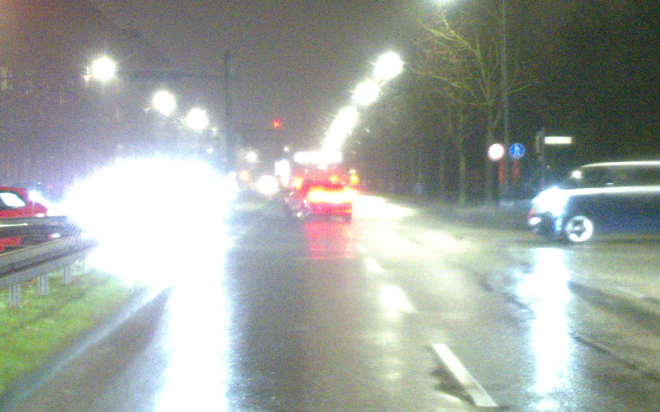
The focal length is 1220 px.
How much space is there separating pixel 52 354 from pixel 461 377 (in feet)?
10.8

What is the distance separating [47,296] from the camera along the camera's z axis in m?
13.7

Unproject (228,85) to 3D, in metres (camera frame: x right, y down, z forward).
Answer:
(-3.50, -4.12, 42.00)

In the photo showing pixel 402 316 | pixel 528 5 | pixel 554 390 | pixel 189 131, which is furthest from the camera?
pixel 528 5

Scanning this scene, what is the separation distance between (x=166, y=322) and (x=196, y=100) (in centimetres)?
2906

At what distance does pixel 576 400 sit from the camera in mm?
8880

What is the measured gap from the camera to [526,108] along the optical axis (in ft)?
173

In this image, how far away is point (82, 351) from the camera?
1046cm

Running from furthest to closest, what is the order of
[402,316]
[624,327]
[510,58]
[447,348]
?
[510,58]
[402,316]
[624,327]
[447,348]

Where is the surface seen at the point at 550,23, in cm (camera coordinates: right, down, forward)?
(1062, -873, 5887)

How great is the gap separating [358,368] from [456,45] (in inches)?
2259

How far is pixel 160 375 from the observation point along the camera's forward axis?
386 inches

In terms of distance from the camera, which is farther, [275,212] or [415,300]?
[275,212]

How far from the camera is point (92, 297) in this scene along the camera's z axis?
1361 centimetres

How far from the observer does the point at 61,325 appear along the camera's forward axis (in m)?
11.3

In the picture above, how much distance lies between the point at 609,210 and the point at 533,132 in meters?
25.1

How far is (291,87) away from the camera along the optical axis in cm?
4221

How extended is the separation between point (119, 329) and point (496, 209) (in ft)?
136

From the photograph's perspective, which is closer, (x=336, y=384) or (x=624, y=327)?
(x=336, y=384)

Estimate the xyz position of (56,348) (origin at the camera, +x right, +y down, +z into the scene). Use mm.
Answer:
(-2281, 1180, 10205)

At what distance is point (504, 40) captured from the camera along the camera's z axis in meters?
55.9

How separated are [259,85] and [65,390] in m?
33.4
